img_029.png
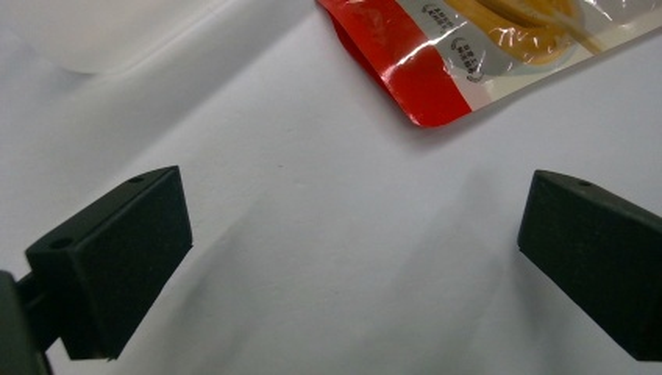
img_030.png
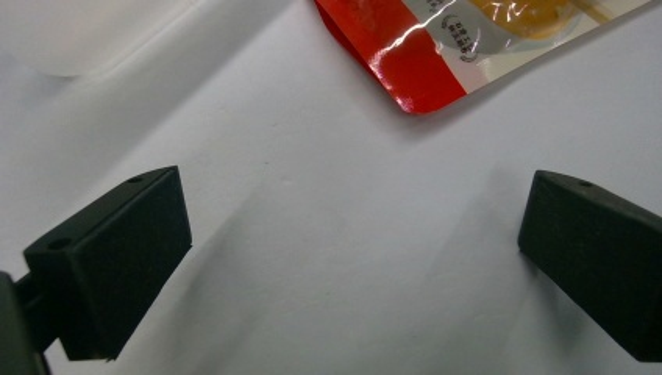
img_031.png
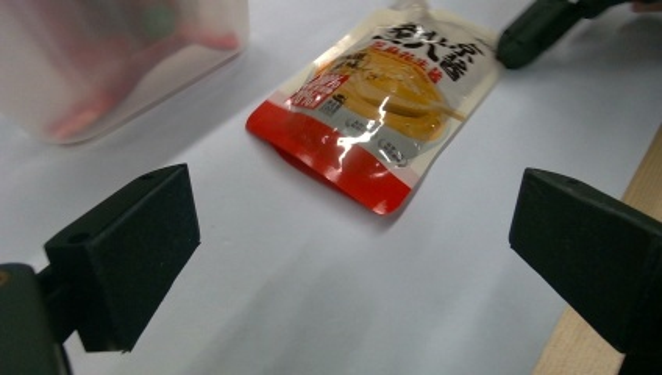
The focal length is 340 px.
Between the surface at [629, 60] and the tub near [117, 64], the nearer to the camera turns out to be the tub near [117, 64].
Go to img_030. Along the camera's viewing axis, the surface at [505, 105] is 115 millimetres out.
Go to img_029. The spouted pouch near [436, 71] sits 119 millimetres from the camera.
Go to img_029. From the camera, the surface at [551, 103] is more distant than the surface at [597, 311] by 57 millimetres.
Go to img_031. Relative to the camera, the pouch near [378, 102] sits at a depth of 171 millimetres.
